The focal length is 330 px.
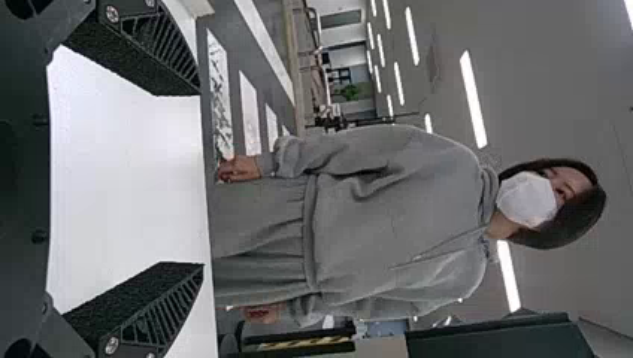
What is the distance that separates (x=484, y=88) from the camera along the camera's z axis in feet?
12.557

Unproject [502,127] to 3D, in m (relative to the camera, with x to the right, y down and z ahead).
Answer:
(1.974, -0.549, 3.523)

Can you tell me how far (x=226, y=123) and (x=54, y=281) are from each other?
8.550ft

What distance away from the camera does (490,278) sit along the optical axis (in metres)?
4.405

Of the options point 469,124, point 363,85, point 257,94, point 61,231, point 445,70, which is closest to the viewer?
point 61,231

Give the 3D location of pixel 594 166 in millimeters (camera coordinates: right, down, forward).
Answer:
(1906, -79, 2241)

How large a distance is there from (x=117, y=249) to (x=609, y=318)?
3126 mm

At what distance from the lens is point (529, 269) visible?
332.3 cm

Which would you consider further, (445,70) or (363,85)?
(363,85)

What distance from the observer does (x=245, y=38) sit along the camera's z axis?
361.6cm

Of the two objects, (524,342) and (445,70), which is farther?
(445,70)

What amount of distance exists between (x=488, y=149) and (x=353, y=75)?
8.570 metres

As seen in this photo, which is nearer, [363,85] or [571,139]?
[571,139]

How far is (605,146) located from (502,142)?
4.755 feet

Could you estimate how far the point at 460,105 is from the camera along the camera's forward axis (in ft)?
15.526

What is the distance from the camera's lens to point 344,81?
1180.6cm

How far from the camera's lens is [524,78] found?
297.0 centimetres

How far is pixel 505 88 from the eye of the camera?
334.6 centimetres

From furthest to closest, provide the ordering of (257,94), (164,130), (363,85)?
(363,85) > (257,94) > (164,130)

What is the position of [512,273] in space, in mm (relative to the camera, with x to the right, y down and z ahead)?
(2158, 1087, 3635)

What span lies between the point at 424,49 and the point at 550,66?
3.967 m

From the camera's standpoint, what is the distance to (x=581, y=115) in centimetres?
231.3

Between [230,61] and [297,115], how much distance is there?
3.643 m
